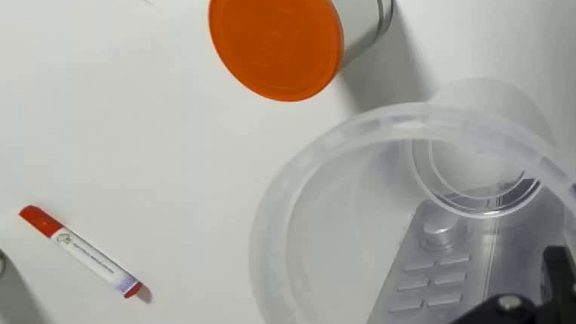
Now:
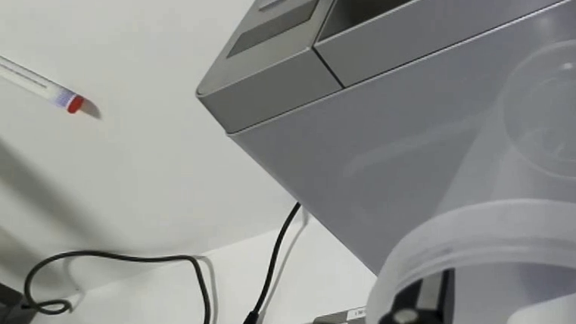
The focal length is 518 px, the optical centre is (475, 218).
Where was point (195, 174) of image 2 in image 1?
out of view
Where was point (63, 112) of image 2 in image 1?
[118, 295]
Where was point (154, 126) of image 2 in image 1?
[199, 318]
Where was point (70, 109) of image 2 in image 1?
[127, 294]
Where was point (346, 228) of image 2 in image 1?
out of view
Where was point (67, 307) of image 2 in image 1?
out of view
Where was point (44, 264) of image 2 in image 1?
out of view
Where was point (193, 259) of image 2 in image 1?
out of view
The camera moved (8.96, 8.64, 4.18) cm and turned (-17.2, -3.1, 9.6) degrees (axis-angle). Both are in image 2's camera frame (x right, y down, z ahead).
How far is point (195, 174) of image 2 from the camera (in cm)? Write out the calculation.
Same point in image 1: out of view, so can't triangulate
Depth by eye: about 66.2 cm
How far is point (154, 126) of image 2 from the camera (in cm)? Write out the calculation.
Same point in image 1: (199, 318)
Lens distortion: small
Corrected for the turn = (199, 318) rotated by (17.2, 3.1, -9.6) degrees = (247, 201)
Parallax in x = 247 - 154 = 93 px
Pixels from centre = 247 - 475 = -228 px
Depth = (focal length * move right - pixels from centre * move ahead) / parallax = (518 * 8.96 - (-228) * 4.18) / 93 = (4641.28 - (-953.04)) / 93 = 5594.32 / 93 = 60.2 cm
